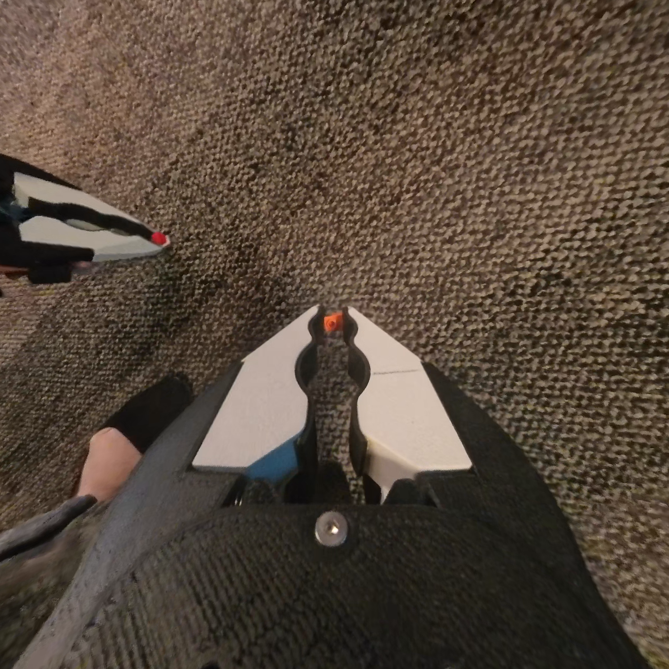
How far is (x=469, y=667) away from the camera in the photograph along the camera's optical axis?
0.120 feet

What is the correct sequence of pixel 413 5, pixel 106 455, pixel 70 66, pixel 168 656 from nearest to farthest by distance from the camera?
1. pixel 168 656
2. pixel 413 5
3. pixel 106 455
4. pixel 70 66

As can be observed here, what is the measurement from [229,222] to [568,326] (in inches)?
11.69

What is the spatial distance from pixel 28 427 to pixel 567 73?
0.658 metres

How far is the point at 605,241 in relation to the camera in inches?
7.55

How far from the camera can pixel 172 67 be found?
28.1cm

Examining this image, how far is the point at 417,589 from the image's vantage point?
0.142ft

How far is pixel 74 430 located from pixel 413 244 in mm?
442

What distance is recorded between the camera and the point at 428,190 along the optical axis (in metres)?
0.221

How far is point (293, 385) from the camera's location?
86 mm

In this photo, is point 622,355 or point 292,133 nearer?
point 622,355

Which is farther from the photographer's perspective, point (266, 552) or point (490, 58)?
point (490, 58)

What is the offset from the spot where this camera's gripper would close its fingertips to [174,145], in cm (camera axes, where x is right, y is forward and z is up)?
(-16.2, 13.2, 17.8)

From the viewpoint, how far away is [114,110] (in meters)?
0.304

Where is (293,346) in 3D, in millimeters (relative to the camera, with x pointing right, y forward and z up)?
(-15, 105, -4)

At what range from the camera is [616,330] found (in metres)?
0.193

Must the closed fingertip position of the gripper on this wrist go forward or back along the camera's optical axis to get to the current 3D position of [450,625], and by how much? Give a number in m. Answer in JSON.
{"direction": "back", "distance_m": 0.113}

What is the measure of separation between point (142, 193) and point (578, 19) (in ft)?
1.281

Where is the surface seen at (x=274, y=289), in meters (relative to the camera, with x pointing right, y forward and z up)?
(-0.057, 0.262, 0.042)

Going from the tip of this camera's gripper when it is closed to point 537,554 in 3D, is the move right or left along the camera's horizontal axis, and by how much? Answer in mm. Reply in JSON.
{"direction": "right", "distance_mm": 36}

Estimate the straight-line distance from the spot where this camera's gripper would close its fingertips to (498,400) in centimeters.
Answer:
15.4

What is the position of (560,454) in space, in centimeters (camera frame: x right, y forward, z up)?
(16.5, 20.5, -8.8)

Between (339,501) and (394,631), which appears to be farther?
(339,501)

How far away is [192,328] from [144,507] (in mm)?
261

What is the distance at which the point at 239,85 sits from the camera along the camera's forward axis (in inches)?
10.31

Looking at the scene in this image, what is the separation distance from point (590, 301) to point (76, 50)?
22.25 inches

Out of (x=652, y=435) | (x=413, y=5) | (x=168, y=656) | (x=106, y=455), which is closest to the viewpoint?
(x=168, y=656)
